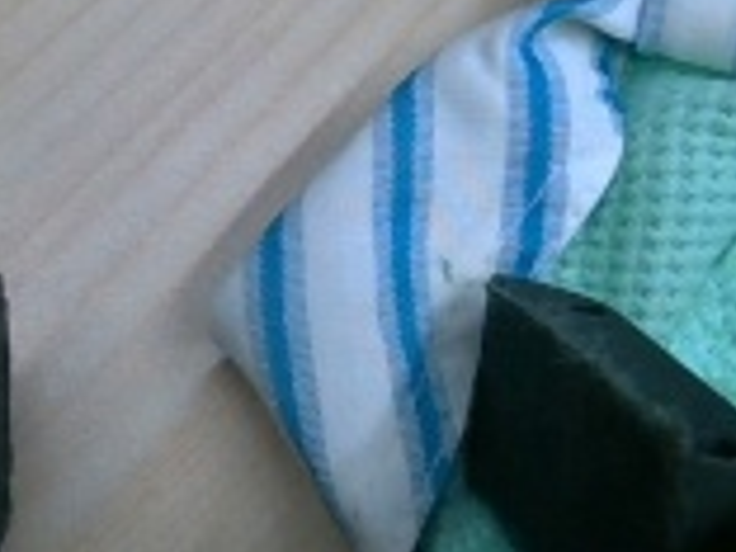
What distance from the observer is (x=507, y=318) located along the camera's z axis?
8.9 cm

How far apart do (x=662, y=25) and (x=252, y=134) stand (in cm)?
4.7

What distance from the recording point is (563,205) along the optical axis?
0.11m

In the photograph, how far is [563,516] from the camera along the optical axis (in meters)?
0.08

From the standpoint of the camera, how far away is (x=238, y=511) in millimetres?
110

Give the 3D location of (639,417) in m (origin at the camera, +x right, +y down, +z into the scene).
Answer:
(0.018, 0.010, 0.074)

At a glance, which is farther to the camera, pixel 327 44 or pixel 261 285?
pixel 327 44

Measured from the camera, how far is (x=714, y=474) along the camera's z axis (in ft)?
0.23

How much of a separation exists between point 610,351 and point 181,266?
55 mm

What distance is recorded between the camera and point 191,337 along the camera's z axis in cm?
11.6

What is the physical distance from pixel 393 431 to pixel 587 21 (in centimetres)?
5.1

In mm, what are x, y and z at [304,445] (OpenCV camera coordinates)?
(-7, 17, 104)

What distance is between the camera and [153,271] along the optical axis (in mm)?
118

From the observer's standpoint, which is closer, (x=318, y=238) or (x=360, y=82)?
(x=318, y=238)

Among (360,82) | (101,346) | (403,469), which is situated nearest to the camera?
(403,469)

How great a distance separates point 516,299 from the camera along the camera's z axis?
89 mm

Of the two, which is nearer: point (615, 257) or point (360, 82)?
point (615, 257)

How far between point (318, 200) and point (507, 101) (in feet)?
0.07

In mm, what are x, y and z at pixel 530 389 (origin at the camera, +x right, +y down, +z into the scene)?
(12, 9, 86)

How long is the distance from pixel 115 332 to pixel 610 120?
58mm

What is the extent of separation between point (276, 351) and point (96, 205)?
0.106 feet

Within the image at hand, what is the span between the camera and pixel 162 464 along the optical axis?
0.360ft

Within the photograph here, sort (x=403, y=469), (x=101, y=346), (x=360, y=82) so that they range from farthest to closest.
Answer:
1. (x=360, y=82)
2. (x=101, y=346)
3. (x=403, y=469)
